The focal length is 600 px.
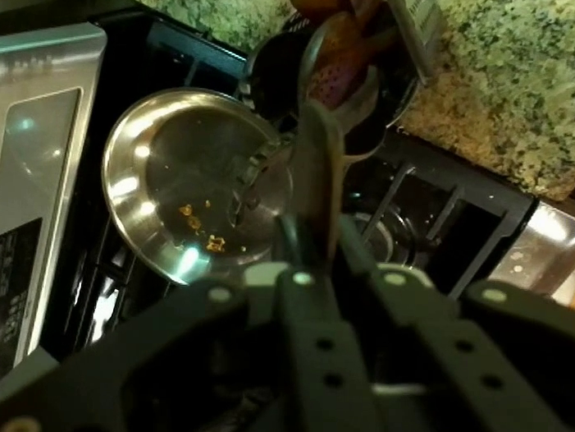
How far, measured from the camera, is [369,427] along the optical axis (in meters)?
0.08

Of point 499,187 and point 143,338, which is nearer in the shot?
point 143,338

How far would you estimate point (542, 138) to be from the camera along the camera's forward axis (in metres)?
0.64

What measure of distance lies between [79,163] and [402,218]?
1.249 feet

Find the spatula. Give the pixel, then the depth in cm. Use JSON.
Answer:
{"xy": [318, 173], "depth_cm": 15.6}

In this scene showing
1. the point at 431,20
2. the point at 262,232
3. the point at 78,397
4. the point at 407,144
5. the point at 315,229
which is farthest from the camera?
the point at 262,232

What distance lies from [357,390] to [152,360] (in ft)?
0.12

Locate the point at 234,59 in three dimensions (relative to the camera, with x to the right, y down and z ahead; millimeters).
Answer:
(-63, -181, 692)

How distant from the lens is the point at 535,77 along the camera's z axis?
2.040 feet

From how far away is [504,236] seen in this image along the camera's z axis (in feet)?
2.23

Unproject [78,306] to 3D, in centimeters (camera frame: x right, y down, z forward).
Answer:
(-34.3, 14.9, 95.5)

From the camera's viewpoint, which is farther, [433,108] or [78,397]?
[433,108]

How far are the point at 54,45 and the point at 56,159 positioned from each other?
14.6 centimetres

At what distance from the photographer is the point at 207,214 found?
0.78 m

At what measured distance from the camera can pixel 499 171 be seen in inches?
26.27

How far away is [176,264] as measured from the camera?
2.629 ft

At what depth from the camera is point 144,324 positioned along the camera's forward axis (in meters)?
0.11

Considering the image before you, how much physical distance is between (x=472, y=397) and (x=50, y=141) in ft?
1.98
